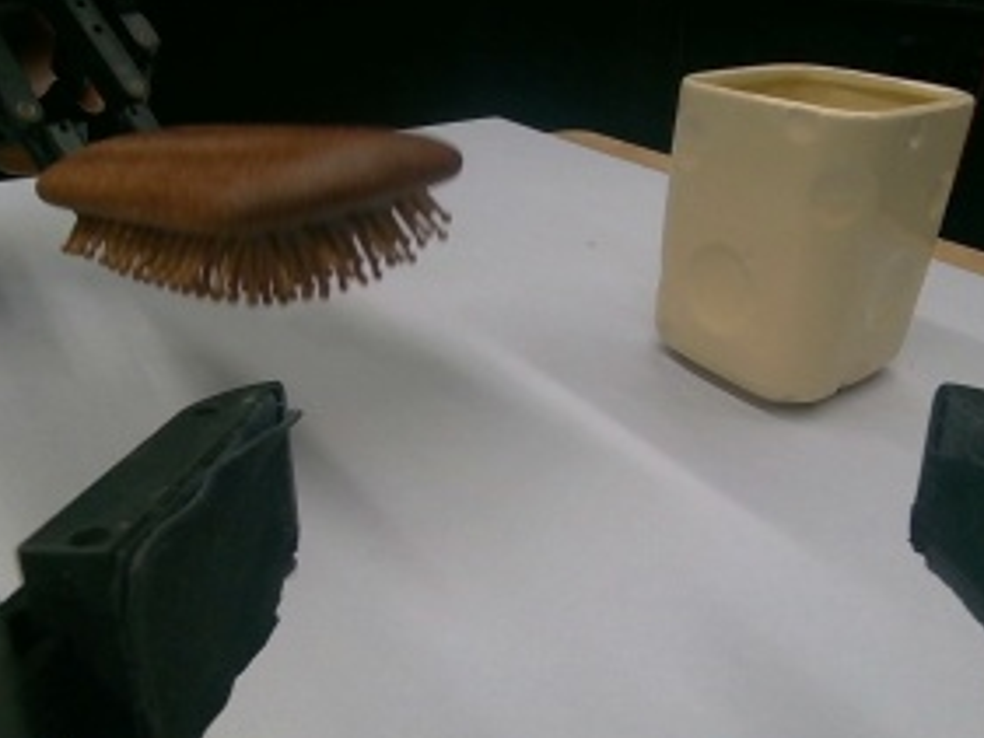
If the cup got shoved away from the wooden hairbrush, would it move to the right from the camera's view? yes
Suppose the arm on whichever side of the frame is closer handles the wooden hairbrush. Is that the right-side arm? no
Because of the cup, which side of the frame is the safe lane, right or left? left
